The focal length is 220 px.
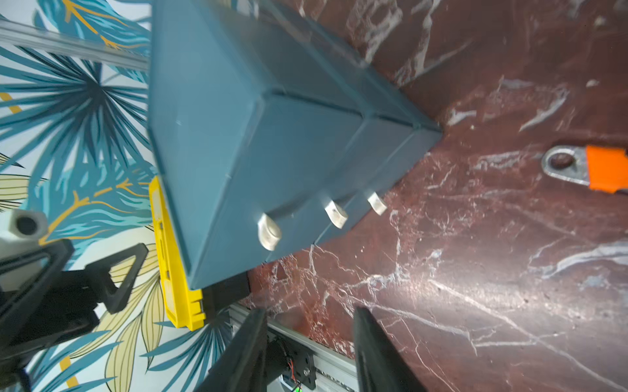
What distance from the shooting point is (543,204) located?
0.623ft

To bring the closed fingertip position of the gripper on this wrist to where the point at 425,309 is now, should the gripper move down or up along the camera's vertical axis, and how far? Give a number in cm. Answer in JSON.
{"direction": "down", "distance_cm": 8.3}

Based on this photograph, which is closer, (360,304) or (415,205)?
(415,205)

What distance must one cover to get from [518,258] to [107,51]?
949 millimetres

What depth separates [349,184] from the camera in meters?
0.20

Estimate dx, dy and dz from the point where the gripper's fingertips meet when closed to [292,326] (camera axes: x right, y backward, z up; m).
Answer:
(-0.035, -0.384, -0.221)

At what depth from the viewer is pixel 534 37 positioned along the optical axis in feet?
0.60

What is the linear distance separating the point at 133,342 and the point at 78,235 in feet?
0.94

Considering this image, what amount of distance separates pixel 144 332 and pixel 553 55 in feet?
2.90

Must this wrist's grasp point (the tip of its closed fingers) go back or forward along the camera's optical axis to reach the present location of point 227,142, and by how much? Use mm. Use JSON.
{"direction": "forward", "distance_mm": 19}

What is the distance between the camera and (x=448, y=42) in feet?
0.75

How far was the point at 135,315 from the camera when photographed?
0.58 metres

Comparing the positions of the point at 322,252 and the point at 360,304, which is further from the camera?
the point at 322,252

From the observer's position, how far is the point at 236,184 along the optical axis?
0.12 meters

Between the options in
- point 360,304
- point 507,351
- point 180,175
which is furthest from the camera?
point 360,304

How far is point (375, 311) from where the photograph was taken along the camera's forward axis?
0.32 metres

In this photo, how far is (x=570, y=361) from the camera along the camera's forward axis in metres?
0.19

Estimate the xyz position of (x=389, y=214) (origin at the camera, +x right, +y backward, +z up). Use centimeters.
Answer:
(10.7, -29.4, -2.6)

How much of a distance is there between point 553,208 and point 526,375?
0.15 meters

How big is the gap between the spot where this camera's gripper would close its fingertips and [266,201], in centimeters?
7.7

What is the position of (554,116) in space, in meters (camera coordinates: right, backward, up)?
(0.202, -0.180, 0.059)

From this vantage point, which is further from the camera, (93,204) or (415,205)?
(93,204)

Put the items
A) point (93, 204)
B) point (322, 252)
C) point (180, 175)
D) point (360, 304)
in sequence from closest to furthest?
point (180, 175) → point (360, 304) → point (322, 252) → point (93, 204)

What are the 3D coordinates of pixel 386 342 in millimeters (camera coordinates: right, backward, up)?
(26, -73, -46)

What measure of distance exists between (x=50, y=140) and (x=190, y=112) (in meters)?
0.66

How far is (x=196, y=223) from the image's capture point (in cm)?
16.2

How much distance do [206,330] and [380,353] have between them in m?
0.80
